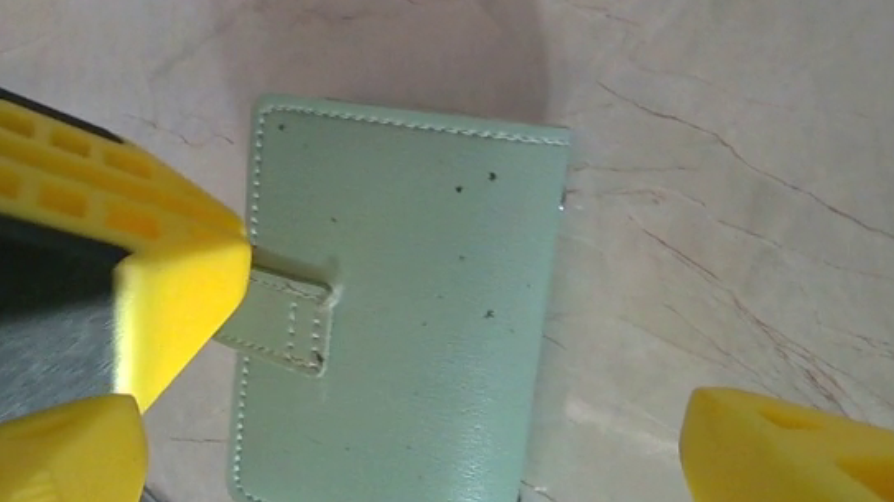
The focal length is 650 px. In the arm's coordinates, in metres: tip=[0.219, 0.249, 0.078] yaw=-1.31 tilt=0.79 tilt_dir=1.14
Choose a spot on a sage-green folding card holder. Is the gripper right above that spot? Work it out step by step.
Sage-green folding card holder: pixel (387, 326)
Spot straight below the gripper: (595, 338)
Error right in the picture ~ -0.035 m
Error up in the picture ~ 0.004 m
Picture right, in the arm's axes = (cos(yaw), sin(yaw)) = (cos(-1.31), sin(-1.31)) = (0.258, -0.966)
Picture up, in the arm's axes = (-sin(yaw), cos(yaw)) = (0.966, 0.258)
Move = error right * picture right + error up * picture up = -0.035 * (0.258, -0.966) + 0.004 * (0.966, 0.258) = (-0.005, 0.035) m
New position = tip + move = (0.219, 0.249) + (-0.005, 0.035) = (0.214, 0.284) m
Length of the move = sqrt((-0.005)**2 + 0.035**2) = 0.035 m
Lined up (within 0.02 m)? 0.035 >= 0.02, so no
